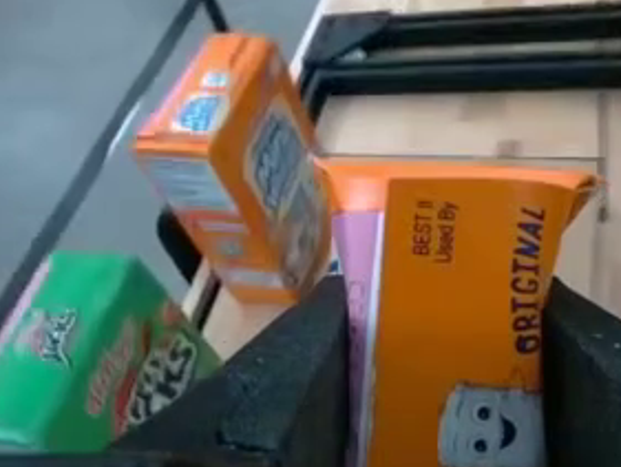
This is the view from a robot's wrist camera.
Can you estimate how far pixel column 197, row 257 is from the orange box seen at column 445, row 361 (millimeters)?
About 406mm
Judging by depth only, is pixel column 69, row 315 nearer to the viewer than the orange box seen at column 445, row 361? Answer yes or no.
No
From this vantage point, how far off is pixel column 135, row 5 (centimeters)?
About 250.4cm
